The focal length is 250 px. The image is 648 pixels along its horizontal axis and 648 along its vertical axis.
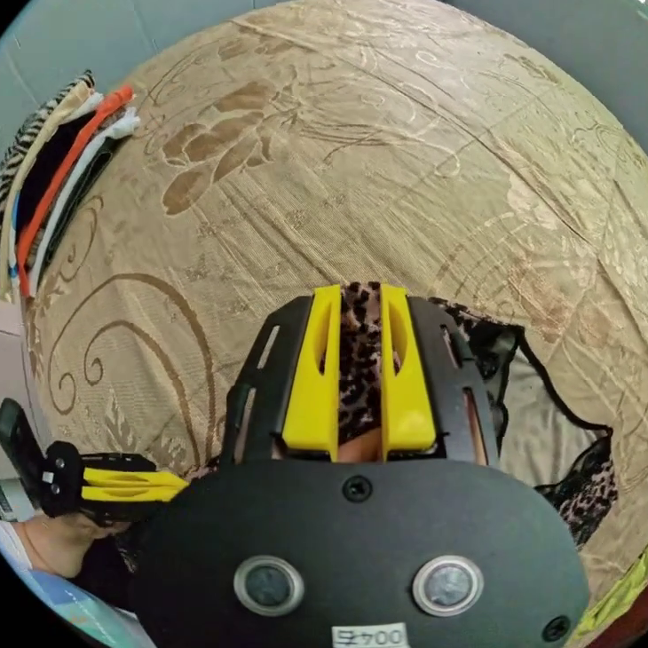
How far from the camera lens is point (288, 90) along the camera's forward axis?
12.80 inches

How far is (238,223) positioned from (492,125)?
47.0cm

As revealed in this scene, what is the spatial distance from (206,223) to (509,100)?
2.162 ft

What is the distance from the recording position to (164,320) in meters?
0.292

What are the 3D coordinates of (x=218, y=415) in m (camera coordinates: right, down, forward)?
(-0.124, 0.107, 0.269)

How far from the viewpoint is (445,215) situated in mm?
272

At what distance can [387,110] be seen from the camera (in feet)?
0.984

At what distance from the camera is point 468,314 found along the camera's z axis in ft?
0.823

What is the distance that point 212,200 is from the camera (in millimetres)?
307

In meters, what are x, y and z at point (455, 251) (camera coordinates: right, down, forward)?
(0.161, -0.088, 0.265)

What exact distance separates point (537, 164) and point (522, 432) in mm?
446

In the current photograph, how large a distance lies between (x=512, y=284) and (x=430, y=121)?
0.976 feet

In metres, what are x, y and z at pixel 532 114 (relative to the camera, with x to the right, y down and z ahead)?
(0.442, -0.459, 0.283)

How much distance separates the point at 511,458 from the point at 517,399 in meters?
0.079

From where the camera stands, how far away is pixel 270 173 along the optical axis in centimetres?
30.2

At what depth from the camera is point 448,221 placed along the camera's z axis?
0.270 meters

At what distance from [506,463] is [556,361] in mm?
151

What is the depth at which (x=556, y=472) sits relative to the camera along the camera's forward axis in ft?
0.696
